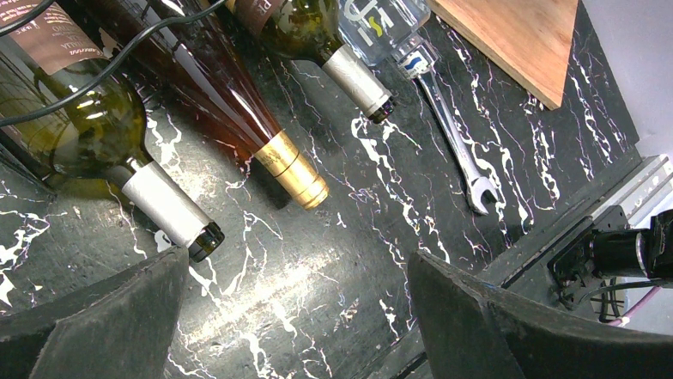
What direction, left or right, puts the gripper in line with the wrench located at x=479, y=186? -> right
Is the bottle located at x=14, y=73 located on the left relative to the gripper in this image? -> yes
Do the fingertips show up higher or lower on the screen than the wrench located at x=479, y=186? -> lower
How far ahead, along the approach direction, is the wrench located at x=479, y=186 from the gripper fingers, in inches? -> around 8.5 in
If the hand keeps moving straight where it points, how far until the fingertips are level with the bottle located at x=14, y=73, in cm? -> around 9.8 cm
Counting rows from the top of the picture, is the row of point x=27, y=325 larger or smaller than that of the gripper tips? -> larger
